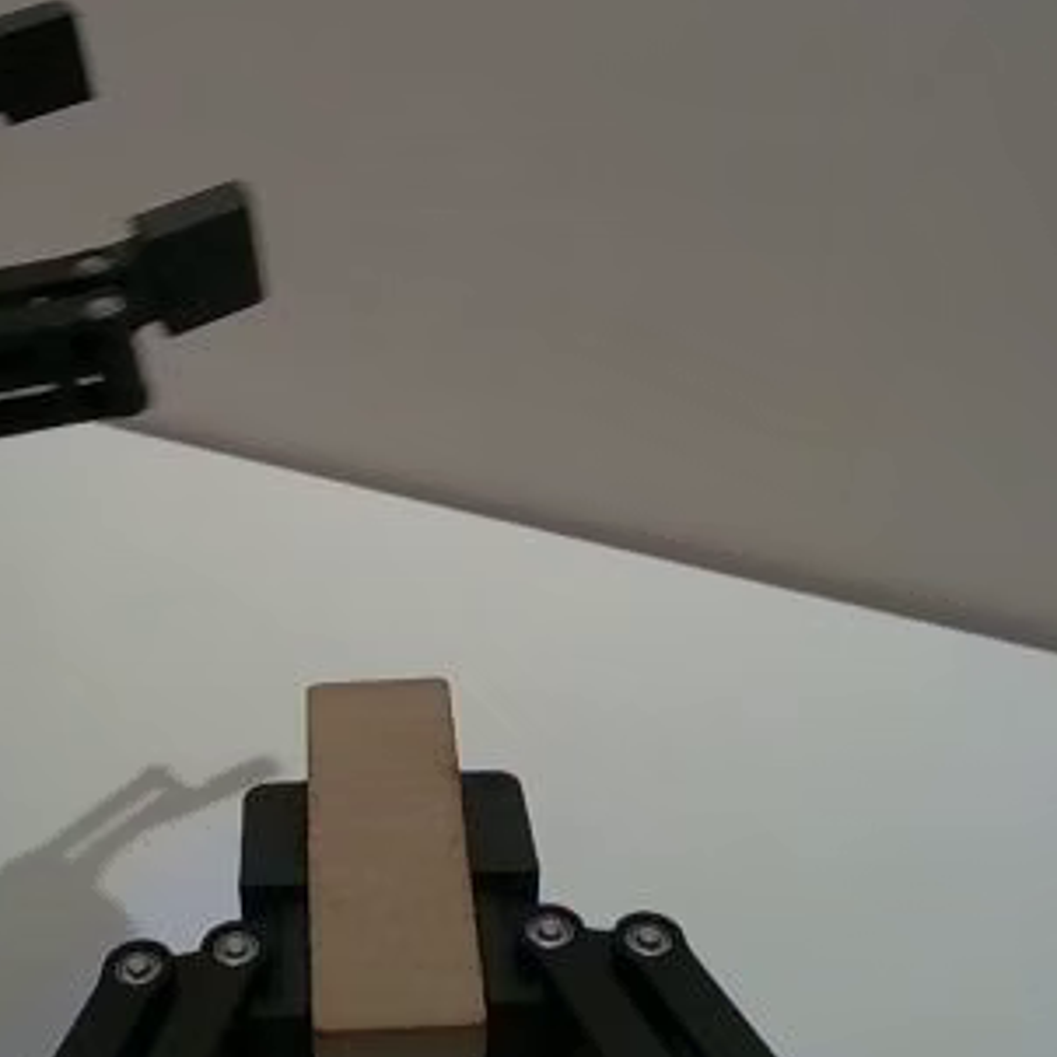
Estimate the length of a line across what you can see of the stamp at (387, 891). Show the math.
True size ≈ 1.8 cm
Edge pixels: (308, 895), (472, 888)
Size in the image = √((472 − 308)² + (895 − 888)²) = 164 px
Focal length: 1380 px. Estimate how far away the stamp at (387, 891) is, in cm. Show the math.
Distance from the camera = focal length × true size ÷ size in the image = 1380 × 1.8 ÷ 164 = 15.1 cm
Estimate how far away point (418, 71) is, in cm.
43.7
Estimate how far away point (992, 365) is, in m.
0.382
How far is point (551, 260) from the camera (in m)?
0.447
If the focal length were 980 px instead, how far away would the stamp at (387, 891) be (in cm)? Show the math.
Distance from the camera = focal length × true size ÷ size in the image = 980 × 1.8 ÷ 164 = 10.8 cm
